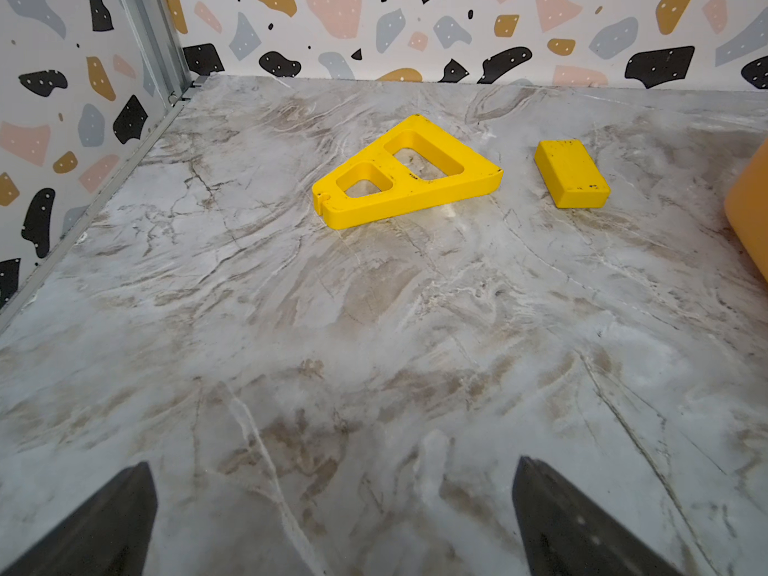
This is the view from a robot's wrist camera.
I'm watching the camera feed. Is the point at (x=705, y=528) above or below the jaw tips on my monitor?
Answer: Below
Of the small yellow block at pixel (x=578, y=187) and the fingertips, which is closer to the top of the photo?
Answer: The small yellow block at pixel (x=578, y=187)
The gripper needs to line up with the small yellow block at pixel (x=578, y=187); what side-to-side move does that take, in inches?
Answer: Right 6.5 inches
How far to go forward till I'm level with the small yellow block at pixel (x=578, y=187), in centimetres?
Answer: 18.5 centimetres
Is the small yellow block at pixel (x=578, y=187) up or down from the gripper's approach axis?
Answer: Up
